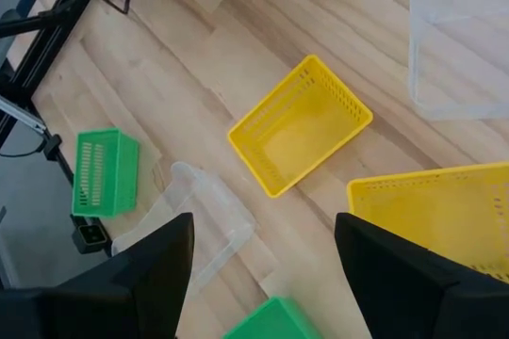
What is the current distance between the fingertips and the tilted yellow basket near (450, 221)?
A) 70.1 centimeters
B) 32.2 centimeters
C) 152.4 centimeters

B

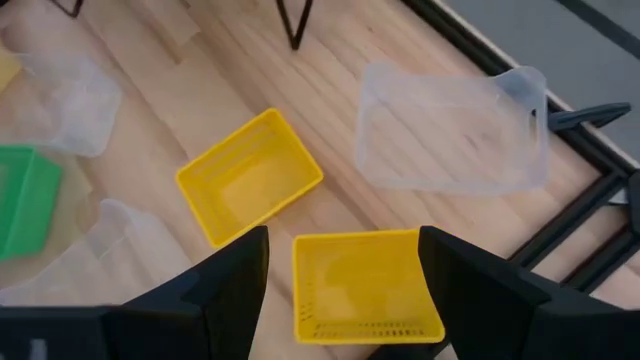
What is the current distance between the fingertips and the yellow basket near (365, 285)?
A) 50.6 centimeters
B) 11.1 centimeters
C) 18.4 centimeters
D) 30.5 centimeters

D

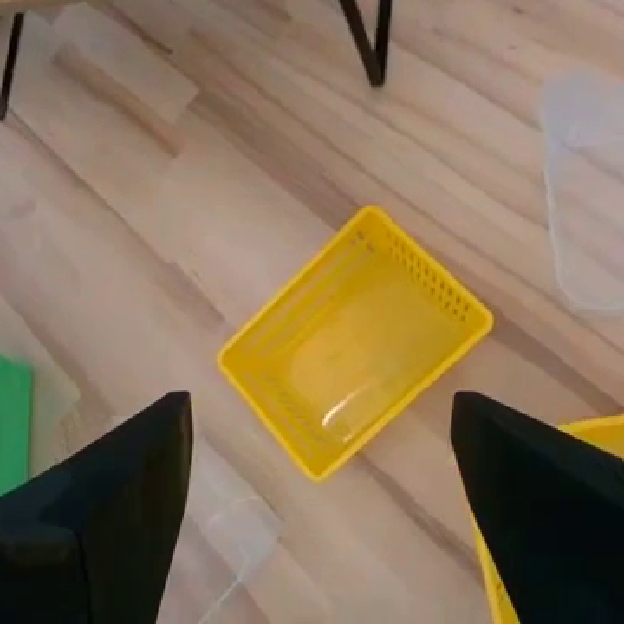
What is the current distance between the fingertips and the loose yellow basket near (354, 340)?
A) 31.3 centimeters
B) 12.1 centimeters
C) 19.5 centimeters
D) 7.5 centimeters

A

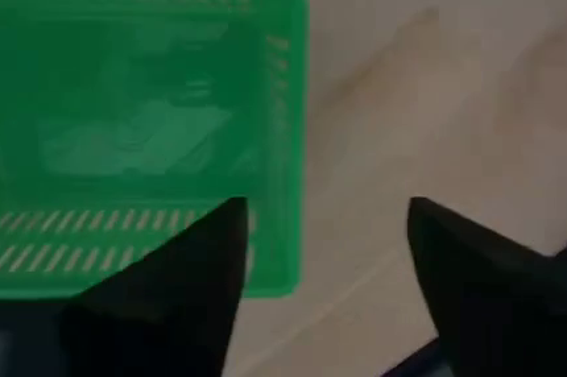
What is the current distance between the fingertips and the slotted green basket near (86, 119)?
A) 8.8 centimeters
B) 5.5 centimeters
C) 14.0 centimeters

C

